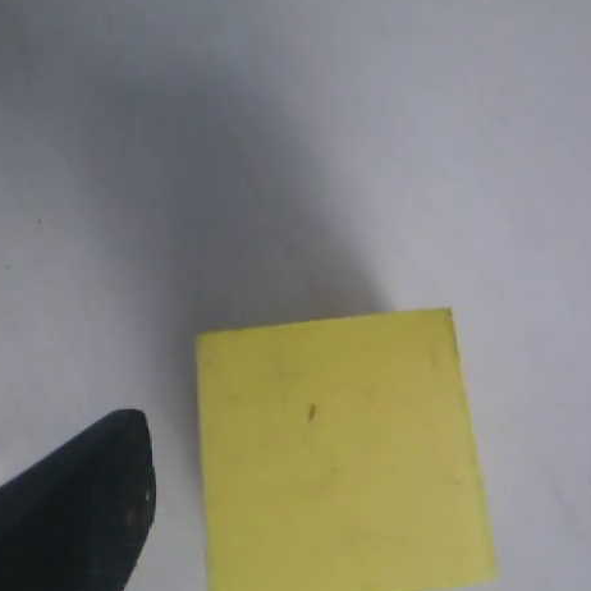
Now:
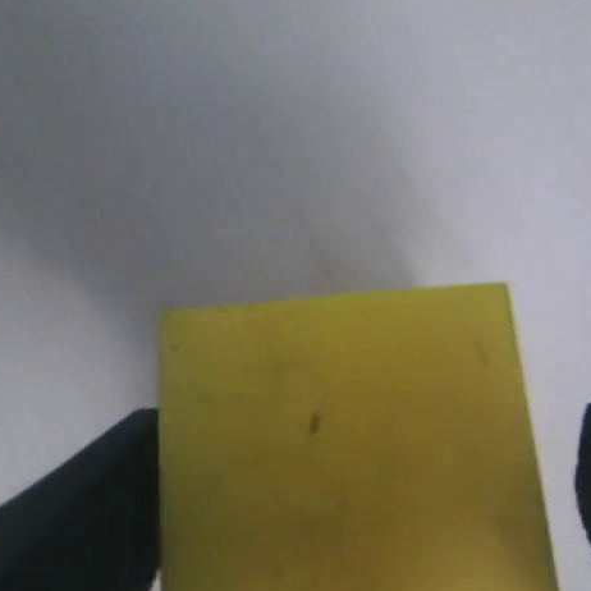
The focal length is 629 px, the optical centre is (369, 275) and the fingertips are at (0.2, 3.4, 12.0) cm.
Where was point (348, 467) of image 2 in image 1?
[336, 444]
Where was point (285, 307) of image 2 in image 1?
[288, 330]
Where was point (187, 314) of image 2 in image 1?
[213, 336]
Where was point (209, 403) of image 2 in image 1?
[235, 401]
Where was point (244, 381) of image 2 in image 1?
[260, 385]
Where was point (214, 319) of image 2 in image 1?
[235, 340]
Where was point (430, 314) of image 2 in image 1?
[393, 333]
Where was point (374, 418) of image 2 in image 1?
[354, 409]
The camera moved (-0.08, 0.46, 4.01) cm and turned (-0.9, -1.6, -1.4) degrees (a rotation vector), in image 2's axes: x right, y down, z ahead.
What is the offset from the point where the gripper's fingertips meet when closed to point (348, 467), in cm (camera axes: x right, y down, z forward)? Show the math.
In image 1: (336, 444)
Lens distortion: small
Without the rotation = (336, 444) rotated by (0.9, 1.6, 1.4) degrees = (350, 433)
Parallax in y = 433 − 467 = -34 px
Pixels from centre = 433 − 275 = 158 px
Depth = (focal length × move down − pixels from centre × move ahead) ÷ parallax = (629 × 0.46 − 158 × 4.01) ÷ (-34) = (289.34 − 633.58) ÷ (-34) = -344.24 ÷ (-34) = 10.1 cm
Right of the camera = (x − centre x) × depth ÷ focal length = (348 − 369) × 10.1 ÷ 629 = -0.3 cm
Down from the camera = (y − centre y) × depth ÷ focal length = (467 − 275) × 10.1 ÷ 629 = 3.1 cm
Offset = (right, down, depth) − fingertips = (-0.3, 3.1, 10.1) − (0.2, 3.4, 12.0) = (-0.5, -0.3, -1.9) cm
Between the fingers? yes
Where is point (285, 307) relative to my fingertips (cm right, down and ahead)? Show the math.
In image 1: (288, 330)
Lens distortion: small
Without the rotation = (288, 330) rotated by (0.9, 1.6, 1.4) degrees = (305, 318)
Parallax in x = 305 − 285 = 20 px
Pixels from centre = 305 − 369 = -64 px
Depth = (focal length × move right − pixels from centre × move ahead) ÷ parallax = (629 × (-0.08) − (-64) × 4.01) ÷ 20 = (-50.32 − (-256.64)) ÷ 20 = 206.32 ÷ 20 = 10.3 cm
Right of the camera = (x − centre x) × depth ÷ focal length = (285 − 369) × 10.3 ÷ 629 = -1.4 cm
Down from the camera = (y − centre y) × depth ÷ focal length = (307 − 275) × 10.3 ÷ 629 = 0.5 cm
Offset = (right, down, depth) − fingertips = (-1.4, 0.5, 10.3) − (0.2, 3.4, 12.0) = (-1.6, -2.9, -1.7) cm
Between the fingers? no
